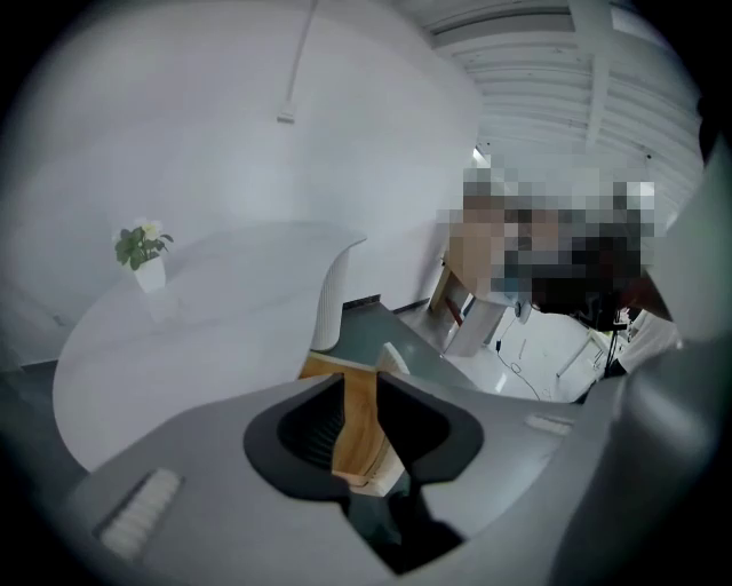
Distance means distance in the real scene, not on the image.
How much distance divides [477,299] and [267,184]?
5.468 feet

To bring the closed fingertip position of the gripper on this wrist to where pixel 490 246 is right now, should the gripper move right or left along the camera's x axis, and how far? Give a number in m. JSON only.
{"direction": "right", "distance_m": 1.048}

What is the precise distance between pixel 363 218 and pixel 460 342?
58.15 inches

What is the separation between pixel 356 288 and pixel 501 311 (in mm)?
1310

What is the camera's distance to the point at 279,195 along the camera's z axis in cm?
81.4

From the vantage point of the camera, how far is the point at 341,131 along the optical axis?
79.4 cm

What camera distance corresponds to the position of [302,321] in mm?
259

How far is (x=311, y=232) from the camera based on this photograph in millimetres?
749

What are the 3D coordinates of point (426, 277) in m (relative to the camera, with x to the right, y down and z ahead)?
(0.825, -0.158, 2.135)

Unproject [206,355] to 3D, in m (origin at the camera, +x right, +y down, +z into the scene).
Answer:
(-0.200, 0.085, 0.169)

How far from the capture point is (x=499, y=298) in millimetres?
1289

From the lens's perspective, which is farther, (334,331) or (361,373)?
(334,331)

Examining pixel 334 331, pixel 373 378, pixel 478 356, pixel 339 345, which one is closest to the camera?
pixel 373 378

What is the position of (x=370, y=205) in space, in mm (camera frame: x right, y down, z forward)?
(59, -611, 1172)

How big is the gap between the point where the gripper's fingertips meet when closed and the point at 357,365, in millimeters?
302

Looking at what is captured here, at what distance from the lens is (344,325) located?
1.412m

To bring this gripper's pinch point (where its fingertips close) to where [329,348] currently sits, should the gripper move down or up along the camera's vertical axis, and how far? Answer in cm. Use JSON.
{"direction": "down", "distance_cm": 35.0}

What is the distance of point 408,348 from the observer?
1328 mm

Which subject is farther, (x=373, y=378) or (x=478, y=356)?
(x=478, y=356)

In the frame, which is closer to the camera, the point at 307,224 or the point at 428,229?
the point at 307,224

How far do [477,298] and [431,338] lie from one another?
78.0 cm

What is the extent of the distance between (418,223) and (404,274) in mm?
544

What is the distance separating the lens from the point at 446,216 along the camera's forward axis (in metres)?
1.789

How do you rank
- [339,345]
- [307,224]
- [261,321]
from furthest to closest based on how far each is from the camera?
[339,345], [307,224], [261,321]

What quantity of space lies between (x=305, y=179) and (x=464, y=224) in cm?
159.1

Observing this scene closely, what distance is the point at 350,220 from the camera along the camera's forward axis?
1.148 meters

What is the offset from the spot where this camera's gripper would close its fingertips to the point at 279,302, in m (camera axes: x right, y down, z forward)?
(-0.153, -0.030, 0.178)
